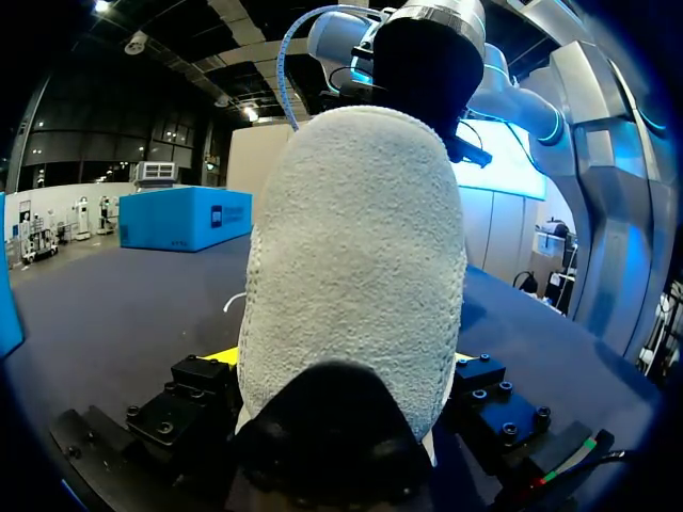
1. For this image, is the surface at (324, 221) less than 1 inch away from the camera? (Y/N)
N
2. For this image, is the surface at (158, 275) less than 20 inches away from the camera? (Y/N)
Y
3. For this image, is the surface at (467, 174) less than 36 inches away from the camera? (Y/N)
N
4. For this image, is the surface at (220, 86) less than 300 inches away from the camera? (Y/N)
Y
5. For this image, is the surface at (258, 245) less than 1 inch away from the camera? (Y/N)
N
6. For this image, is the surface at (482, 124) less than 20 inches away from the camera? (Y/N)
N
